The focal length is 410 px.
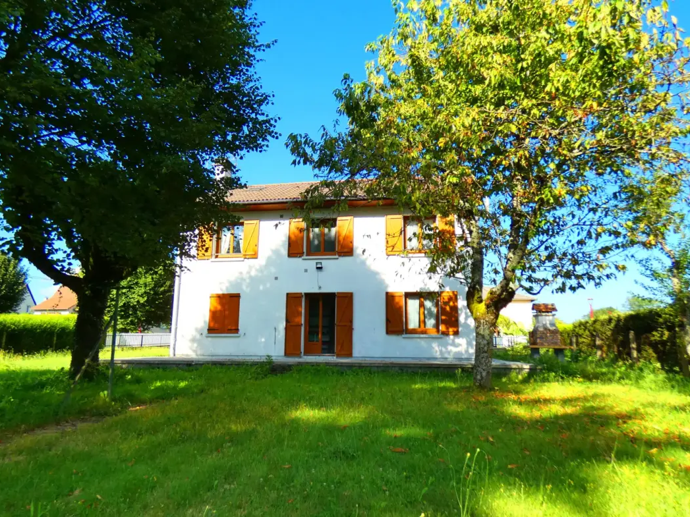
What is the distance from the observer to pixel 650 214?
6.45 metres

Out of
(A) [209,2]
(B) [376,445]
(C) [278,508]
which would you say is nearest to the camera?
(C) [278,508]

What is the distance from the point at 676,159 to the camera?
5698mm

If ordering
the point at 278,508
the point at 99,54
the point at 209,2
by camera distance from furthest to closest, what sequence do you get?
the point at 209,2
the point at 99,54
the point at 278,508

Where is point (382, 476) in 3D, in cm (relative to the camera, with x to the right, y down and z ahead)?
(33, 192, 360)

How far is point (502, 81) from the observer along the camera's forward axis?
6.02 meters

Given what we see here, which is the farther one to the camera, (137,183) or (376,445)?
(137,183)

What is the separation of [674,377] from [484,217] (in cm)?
578

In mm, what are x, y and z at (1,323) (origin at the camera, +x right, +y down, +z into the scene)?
(-12813, 2436, 15195)

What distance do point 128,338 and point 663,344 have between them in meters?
23.0

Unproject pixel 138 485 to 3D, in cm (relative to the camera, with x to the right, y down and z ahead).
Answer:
(-177, 194, 350)

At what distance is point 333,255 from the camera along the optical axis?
44.3 feet

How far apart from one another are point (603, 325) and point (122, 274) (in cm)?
1430

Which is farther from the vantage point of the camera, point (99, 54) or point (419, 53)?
point (419, 53)

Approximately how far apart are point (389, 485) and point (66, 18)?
270 inches

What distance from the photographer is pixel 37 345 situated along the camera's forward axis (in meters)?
16.8

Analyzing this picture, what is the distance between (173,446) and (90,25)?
6171 mm

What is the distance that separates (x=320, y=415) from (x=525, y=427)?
2774 millimetres

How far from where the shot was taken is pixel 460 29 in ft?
24.1

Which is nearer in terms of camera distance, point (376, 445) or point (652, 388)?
point (376, 445)

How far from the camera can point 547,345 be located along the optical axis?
12859 millimetres

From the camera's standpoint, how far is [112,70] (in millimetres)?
5602

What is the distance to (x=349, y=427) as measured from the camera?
5.29 metres
